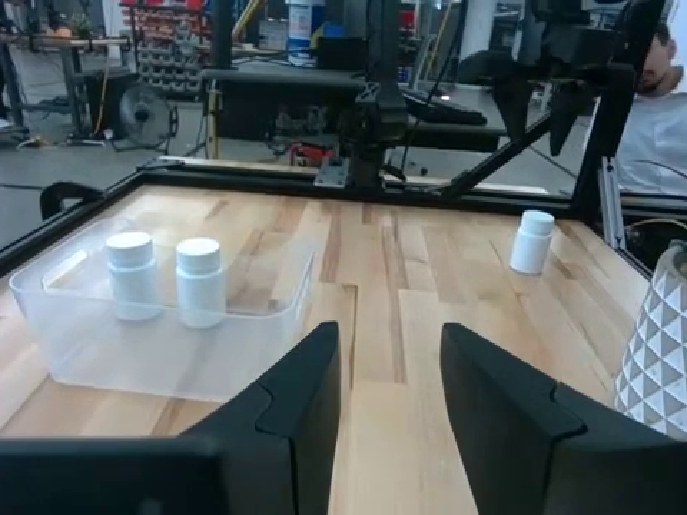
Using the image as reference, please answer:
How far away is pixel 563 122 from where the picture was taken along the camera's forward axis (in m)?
0.538

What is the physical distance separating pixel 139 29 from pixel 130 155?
0.809m

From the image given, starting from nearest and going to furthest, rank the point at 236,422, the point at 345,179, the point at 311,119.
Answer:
the point at 236,422 → the point at 345,179 → the point at 311,119

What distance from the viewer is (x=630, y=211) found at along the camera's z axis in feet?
2.463

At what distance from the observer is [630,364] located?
0.339m

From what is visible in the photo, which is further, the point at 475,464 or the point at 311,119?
the point at 311,119

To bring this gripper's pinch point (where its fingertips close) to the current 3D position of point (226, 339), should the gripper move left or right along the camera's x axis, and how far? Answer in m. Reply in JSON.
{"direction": "left", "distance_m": 0.089}

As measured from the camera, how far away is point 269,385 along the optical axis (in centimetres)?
7.3

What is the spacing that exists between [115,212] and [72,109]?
2.988m

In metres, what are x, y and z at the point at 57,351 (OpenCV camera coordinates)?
(-0.201, 0.066, 0.326)

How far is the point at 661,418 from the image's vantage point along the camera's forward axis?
0.304 m

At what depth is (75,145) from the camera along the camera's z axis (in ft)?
10.350

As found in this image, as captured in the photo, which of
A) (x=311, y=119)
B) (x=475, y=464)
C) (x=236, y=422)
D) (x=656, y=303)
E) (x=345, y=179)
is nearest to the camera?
(x=236, y=422)

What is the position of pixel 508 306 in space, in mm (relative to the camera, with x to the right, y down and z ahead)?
(172, 51, 478)

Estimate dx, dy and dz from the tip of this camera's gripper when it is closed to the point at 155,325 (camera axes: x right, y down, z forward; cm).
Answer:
(-13.6, 2.5, 19.8)

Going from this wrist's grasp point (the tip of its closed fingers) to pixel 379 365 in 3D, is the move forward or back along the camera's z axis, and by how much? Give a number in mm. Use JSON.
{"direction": "forward", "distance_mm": 274}

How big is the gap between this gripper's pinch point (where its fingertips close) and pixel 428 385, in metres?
0.276

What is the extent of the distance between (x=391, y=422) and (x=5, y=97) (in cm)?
370.5

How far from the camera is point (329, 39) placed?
1.134 meters

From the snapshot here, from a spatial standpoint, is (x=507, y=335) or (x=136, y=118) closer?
(x=507, y=335)

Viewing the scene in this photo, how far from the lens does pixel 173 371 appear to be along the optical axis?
0.326 metres

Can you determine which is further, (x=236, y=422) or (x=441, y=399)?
(x=441, y=399)

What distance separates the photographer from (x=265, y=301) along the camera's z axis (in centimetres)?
45.7

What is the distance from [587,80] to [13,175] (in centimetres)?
302.6

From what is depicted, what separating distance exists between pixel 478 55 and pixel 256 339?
367mm

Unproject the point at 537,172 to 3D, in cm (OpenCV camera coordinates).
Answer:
(32.0, -14.0, 75.8)

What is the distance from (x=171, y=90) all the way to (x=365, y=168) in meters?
2.932
